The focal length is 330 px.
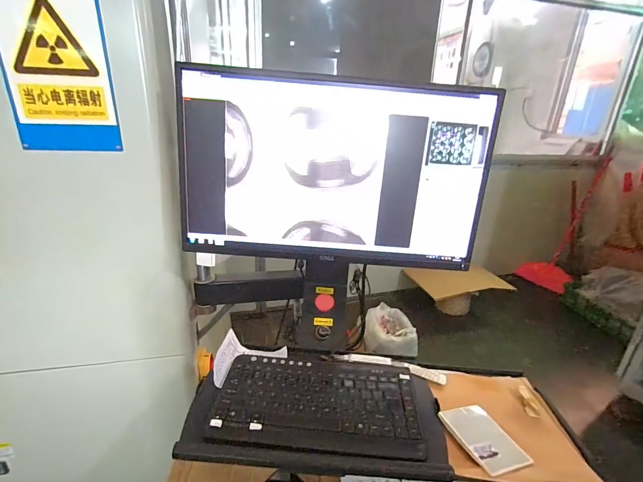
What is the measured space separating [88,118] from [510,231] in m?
2.413

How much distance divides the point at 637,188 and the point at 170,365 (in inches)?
104.99

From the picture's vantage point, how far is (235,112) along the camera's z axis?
55.6 cm

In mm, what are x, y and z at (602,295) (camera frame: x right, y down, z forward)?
(1695, 331, 1978)

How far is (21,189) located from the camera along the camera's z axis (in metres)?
0.593

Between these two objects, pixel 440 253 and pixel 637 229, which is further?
pixel 637 229

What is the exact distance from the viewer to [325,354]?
64.2 cm

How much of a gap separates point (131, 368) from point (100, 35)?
2.202 ft

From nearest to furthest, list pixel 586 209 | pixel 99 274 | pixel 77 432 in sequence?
pixel 99 274 < pixel 77 432 < pixel 586 209

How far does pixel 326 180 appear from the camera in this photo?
0.585 metres

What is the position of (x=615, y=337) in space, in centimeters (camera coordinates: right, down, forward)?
(149.6, 49.1, 166.6)

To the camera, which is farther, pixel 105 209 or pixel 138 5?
pixel 105 209

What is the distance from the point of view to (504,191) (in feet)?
7.182

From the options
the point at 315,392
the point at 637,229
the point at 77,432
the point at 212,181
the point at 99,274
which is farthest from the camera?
the point at 637,229

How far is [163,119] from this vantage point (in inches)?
23.81

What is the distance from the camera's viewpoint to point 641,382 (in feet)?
4.470

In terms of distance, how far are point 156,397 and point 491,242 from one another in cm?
226.1

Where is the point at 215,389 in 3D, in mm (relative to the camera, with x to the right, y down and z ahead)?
(-172, 241, 532)

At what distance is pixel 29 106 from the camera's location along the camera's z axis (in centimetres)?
54.9

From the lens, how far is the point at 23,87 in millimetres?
541

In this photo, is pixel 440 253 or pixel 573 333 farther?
pixel 573 333

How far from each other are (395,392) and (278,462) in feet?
0.679

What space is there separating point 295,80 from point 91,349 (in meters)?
0.743
